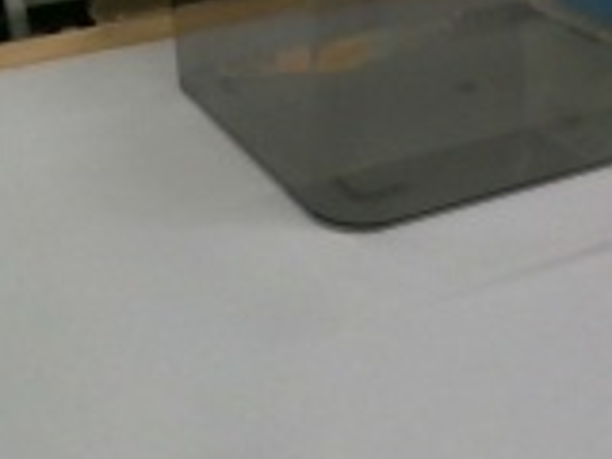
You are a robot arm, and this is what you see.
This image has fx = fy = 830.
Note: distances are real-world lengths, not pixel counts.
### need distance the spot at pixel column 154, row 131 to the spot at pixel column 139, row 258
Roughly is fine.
0.09 m

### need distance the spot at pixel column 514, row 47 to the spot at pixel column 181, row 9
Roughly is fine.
0.15 m

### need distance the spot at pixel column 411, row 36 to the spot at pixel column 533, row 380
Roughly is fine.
0.10 m

